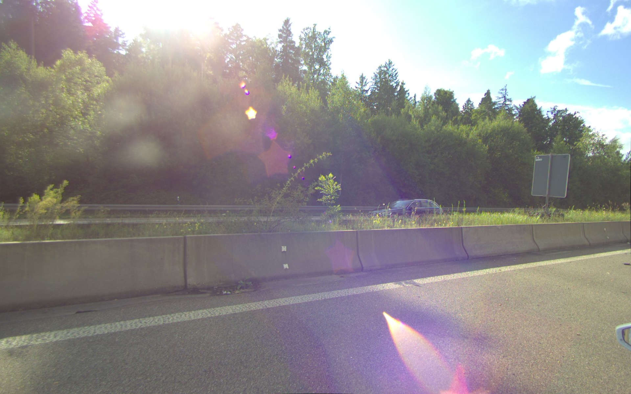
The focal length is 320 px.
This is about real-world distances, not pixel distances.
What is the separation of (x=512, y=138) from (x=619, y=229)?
120ft

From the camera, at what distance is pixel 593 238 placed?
1238 cm

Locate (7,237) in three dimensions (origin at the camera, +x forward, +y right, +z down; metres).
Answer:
(4.56, -4.37, 0.52)

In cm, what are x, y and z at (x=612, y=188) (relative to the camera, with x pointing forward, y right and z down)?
(6442, 5866, -211)

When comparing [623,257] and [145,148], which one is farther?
[145,148]

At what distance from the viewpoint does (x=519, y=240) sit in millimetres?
10057

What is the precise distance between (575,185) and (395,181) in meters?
44.2

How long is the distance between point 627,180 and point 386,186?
245 ft

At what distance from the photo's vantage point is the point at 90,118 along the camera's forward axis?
22.2m

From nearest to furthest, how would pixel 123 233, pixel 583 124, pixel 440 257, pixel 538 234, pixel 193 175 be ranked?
pixel 123 233 < pixel 440 257 < pixel 538 234 < pixel 193 175 < pixel 583 124

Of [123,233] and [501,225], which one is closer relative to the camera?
[123,233]

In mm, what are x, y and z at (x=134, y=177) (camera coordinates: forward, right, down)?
(22886, -12981, -1468)

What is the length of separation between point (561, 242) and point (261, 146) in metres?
21.2

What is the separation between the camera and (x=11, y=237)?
4741 millimetres

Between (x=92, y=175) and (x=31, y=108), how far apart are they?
512 cm

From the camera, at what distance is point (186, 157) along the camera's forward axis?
2485 cm

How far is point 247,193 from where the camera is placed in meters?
29.2

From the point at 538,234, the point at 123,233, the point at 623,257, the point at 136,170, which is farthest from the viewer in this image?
the point at 136,170

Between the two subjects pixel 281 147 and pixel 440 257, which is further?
pixel 281 147

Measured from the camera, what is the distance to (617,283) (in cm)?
609

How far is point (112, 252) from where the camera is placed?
4852 mm

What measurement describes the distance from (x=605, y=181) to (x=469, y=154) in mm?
41888

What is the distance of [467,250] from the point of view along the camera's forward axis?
8.67m
